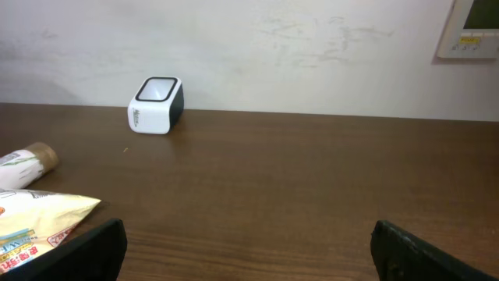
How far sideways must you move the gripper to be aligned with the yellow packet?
About 215 mm left.
